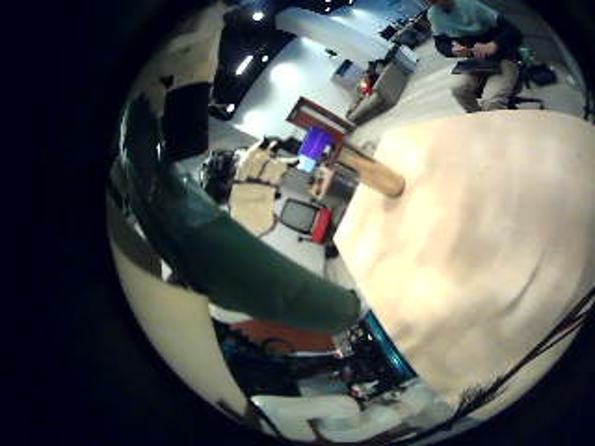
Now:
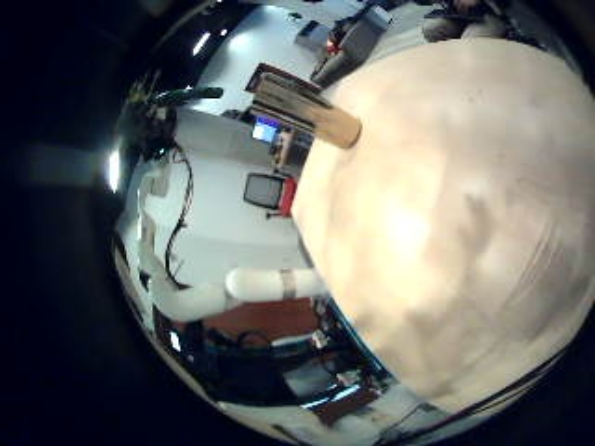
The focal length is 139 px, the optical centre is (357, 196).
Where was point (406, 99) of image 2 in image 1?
[439, 168]
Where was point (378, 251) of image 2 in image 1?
[415, 274]
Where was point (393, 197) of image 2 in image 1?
[428, 239]
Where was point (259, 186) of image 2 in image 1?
[295, 212]
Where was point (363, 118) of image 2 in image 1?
[406, 173]
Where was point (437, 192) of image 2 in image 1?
[456, 237]
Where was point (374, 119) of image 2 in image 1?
[415, 175]
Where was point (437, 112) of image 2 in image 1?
[459, 182]
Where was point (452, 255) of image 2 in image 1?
[463, 275]
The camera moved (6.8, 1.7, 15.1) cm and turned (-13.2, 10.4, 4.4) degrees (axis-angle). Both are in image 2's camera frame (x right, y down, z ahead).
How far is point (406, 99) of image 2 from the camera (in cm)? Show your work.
Same point in image 1: (439, 168)
Lens distortion: too large to triangulate
Depth ≈ 26.9 cm
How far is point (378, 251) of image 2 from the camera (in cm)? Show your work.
Same point in image 1: (415, 274)
Lens distortion: too large to triangulate
Depth ≈ 25.5 cm
